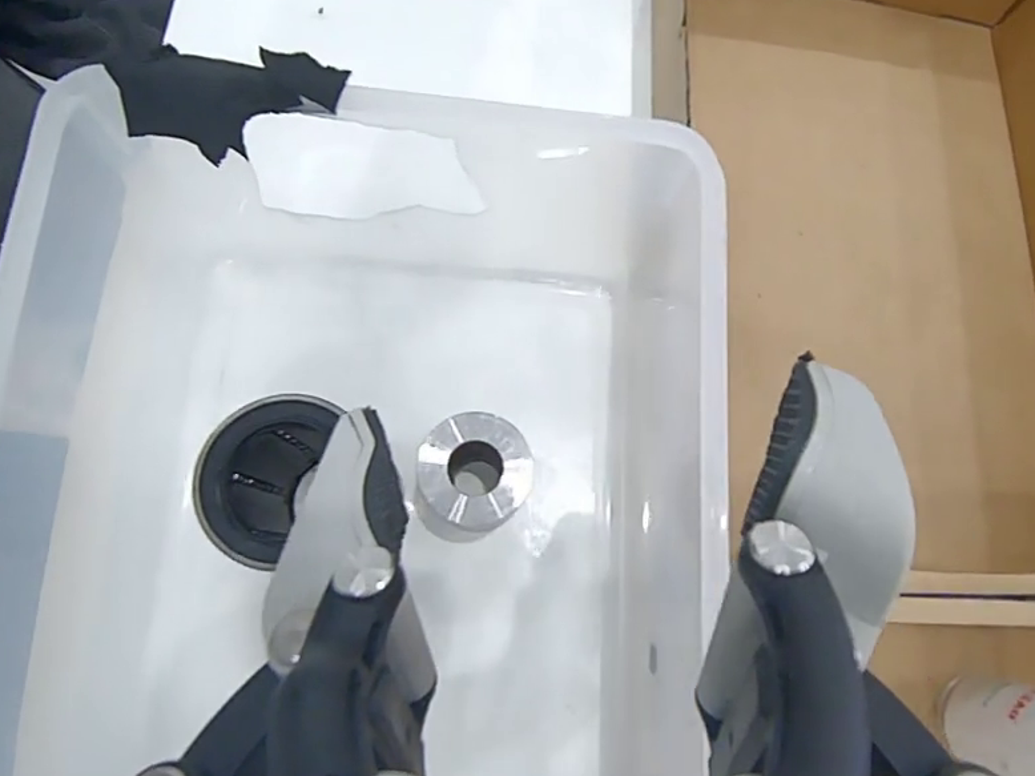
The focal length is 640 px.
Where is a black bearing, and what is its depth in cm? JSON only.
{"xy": [258, 497], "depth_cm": 20.1}
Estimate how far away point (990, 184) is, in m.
0.328
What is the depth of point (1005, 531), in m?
0.285
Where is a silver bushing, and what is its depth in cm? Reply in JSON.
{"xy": [472, 474], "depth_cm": 22.3}
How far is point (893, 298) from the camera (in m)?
0.304
